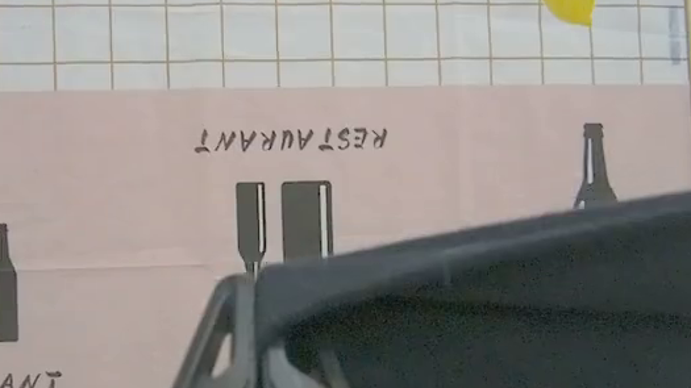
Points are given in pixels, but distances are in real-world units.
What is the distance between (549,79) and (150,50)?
31.3cm

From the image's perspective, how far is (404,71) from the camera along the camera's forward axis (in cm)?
53.2

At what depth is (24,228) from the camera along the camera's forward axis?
449mm

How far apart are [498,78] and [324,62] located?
137mm

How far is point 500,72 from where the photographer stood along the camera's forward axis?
1.792 feet

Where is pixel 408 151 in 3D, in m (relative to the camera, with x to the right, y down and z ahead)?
(0.046, -0.033, 0.526)

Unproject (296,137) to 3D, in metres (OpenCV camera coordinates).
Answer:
(-0.040, -0.044, 0.508)

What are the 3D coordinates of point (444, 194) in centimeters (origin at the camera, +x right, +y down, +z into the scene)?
(7.4, 0.0, 53.3)

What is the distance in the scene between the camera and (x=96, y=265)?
45.9 cm

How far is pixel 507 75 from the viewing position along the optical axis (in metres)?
0.547

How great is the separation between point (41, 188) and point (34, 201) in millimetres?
11

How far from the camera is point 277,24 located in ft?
1.693

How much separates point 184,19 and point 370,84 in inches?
6.00

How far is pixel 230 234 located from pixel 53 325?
15.0cm

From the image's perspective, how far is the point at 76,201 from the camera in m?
0.462

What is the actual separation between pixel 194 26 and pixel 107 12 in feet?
0.220

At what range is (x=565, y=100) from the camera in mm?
555

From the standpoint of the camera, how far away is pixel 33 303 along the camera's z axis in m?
0.446
